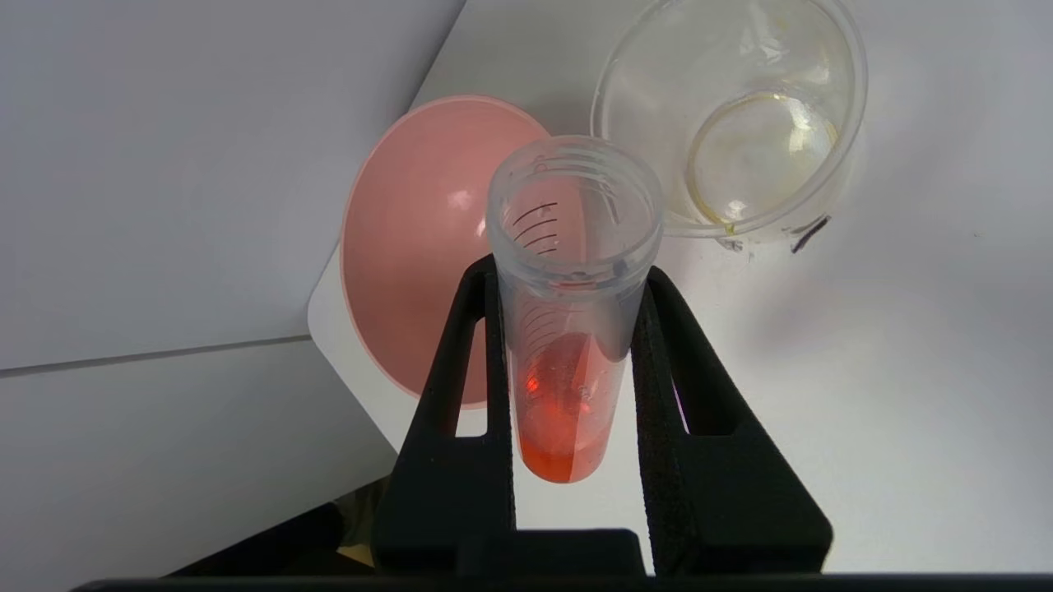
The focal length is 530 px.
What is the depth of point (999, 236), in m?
0.209
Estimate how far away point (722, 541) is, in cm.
6.4
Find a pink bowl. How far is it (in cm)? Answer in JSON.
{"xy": [415, 216], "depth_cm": 31.6}
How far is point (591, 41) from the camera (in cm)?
29.5
